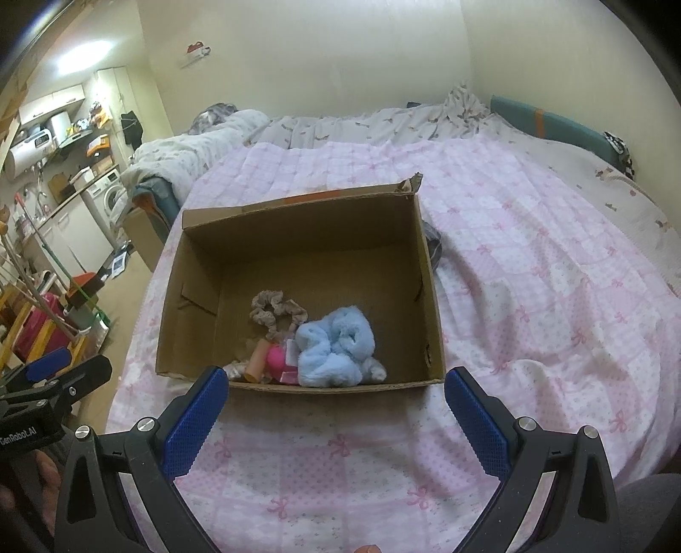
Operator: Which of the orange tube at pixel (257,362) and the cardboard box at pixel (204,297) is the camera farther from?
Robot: The cardboard box
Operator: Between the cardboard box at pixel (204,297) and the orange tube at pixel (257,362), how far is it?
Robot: 0.125 m
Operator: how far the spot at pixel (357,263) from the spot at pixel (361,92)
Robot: 1.544 m
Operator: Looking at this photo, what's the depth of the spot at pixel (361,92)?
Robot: 1.273 m
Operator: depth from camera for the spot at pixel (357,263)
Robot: 0.332 m
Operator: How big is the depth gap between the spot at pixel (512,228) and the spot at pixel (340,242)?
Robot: 0.056 m
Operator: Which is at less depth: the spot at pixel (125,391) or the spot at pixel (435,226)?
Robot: The spot at pixel (125,391)
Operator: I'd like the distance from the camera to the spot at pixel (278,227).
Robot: 0.291 m
